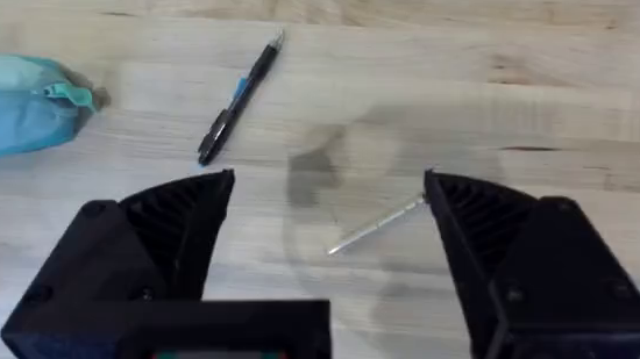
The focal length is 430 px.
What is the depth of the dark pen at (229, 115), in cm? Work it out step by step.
Actual span ~ 14.5 cm
Edges: (200, 163), (282, 30)
Apparent span = sqrt((282 - 200)**2 + (163 - 30)**2) = 156 px
Depth = focal length * actual span / apparent span = 430 * 14.5 / 156 = 40.0 cm
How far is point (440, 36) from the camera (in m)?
0.39
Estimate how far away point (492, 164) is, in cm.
39.1
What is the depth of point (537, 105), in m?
0.39
